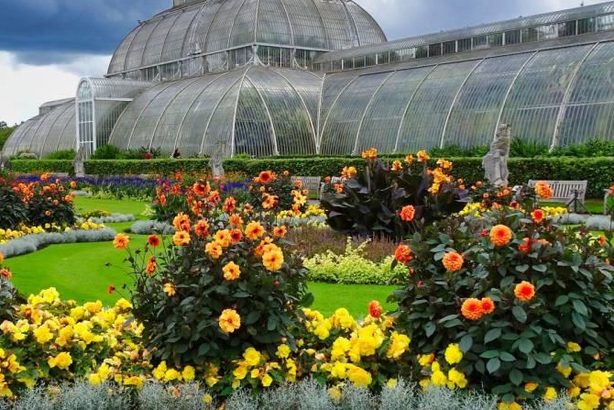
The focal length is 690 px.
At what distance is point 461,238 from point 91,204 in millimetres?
20375

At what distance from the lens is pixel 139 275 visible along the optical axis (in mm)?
5553

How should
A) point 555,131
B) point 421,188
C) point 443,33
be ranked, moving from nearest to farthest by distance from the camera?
point 421,188
point 555,131
point 443,33

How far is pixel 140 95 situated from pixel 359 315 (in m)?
38.8

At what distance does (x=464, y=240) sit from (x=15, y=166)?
38.3 m

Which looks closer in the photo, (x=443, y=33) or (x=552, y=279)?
(x=552, y=279)

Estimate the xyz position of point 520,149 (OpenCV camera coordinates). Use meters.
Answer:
(7.29, -1.91, 24.41)

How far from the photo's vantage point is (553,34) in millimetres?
31402

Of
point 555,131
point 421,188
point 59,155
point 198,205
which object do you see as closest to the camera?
point 198,205

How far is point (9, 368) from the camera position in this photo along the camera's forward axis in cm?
491

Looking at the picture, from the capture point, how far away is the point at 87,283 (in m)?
9.50

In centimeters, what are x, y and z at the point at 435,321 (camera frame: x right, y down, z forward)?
(91, 82, 507)

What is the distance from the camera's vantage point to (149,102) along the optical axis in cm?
4171

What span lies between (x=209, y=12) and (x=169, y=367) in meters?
44.2

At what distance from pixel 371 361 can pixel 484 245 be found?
1177 mm

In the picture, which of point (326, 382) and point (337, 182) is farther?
point (337, 182)

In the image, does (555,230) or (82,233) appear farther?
(82,233)

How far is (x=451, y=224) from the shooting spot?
551 cm

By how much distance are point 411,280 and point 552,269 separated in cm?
101

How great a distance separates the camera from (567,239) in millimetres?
5109

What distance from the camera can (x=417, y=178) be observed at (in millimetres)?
12364

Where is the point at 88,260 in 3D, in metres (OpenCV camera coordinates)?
(-3.71, 0.95, 11.56)

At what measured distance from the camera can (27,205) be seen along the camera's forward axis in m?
14.5
